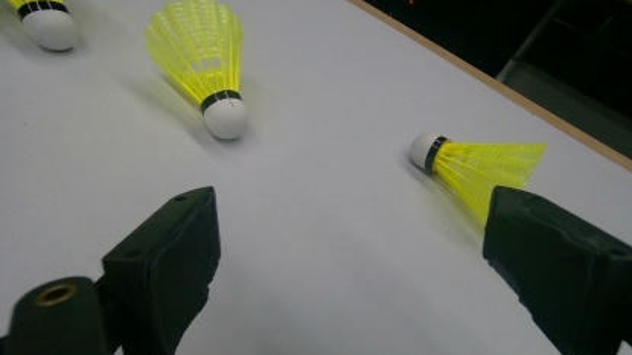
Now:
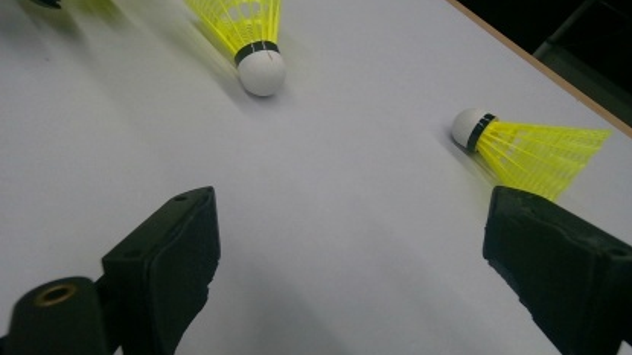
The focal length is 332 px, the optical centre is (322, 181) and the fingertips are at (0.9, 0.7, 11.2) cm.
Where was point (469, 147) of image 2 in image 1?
[427, 168]
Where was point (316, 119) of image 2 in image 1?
[280, 156]
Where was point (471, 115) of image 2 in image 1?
[425, 139]
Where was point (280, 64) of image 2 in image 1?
[242, 110]
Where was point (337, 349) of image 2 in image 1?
out of view
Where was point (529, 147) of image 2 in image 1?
[476, 164]
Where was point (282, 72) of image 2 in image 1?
[244, 117]
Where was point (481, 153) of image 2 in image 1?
[439, 173]
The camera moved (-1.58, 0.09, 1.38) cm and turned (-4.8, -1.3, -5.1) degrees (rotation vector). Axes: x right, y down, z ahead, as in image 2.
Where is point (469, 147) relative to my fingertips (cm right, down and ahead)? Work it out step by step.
In image 1: (427, 168)
Lens distortion: small
Without the rotation = (427, 168) rotated by (4.8, 1.3, 5.1) degrees = (438, 150)
Disparity in x = 438 - 469 = -31 px
Pixels from centre = 438 - 322 = 116 px
Depth = (focal length * move right - pixels from centre * move ahead) / disparity = (332 * (-1.58) - 116 * 1.38) / (-31) = (-524.56 - 160.08) / (-31) = -684.64 / (-31) = 22.1 cm
Right of the camera = (x - centre x) * depth / focal length = (469 - 322) * 22.1 / 332 = 9.8 cm
Down from the camera = (y - centre y) * depth / focal length = (147 - 181) * 22.1 / 332 = -2.3 cm
Offset = (right, down, depth) - fingertips = (9.8, -2.3, 22.1) - (0.9, 0.7, 11.2) = (8.9, -3.0, 10.9) cm
Between the fingers? no
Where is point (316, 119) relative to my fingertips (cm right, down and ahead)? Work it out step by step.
In image 1: (280, 156)
Lens distortion: small
Without the rotation = (280, 156) rotated by (4.8, 1.3, 5.1) degrees = (291, 125)
Disparity in x = 291 - 316 = -25 px
Pixels from centre = 291 - 322 = -31 px
Depth = (focal length * move right - pixels from centre * move ahead) / disparity = (332 * (-1.58) - (-31) * 1.38) / (-25) = (-524.56 - (-42.78)) / (-25) = -481.78 / (-25) = 19.3 cm
Right of the camera = (x - centre x) * depth / focal length = (316 - 322) * 19.3 / 332 = -0.3 cm
Down from the camera = (y - centre y) * depth / focal length = (119 - 181) * 19.3 / 332 = -3.6 cm
Offset = (right, down, depth) - fingertips = (-0.3, -3.6, 19.3) - (0.9, 0.7, 11.2) = (-1.2, -4.3, 8.1) cm
Between the fingers? no
